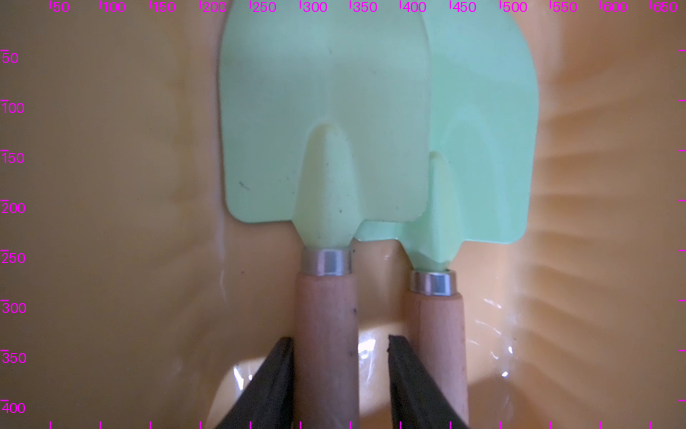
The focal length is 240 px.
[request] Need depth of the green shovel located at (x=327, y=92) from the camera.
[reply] 8.7 centimeters.
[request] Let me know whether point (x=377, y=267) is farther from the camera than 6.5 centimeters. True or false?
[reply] True.
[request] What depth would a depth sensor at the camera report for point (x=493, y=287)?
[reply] 11.5 centimeters.
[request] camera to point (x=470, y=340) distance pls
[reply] 11.7 centimeters.
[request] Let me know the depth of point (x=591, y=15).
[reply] 8.8 centimeters.
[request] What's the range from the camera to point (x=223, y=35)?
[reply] 7.7 centimeters.
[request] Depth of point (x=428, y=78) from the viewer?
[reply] 9.0 centimeters.
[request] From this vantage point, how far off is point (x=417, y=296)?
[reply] 9.6 centimeters.
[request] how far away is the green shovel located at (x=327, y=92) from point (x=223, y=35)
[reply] 3.7 centimeters.
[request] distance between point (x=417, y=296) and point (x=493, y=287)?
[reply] 4.7 centimeters.
